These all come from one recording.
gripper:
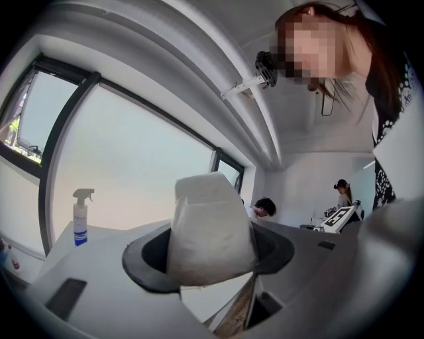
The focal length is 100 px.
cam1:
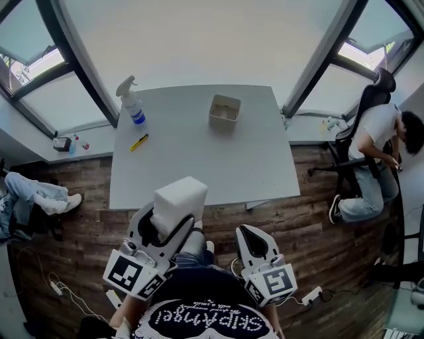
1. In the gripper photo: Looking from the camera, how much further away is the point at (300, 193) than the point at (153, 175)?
0.916 meters behind.
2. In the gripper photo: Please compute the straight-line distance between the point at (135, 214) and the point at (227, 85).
Around 1.342 meters, point to point.
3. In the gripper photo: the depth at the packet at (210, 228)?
Estimated at 0.076 meters.
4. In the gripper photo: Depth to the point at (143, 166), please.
Depth: 0.787 meters.
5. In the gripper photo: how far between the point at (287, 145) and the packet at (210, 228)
Looks like 3.059 meters.
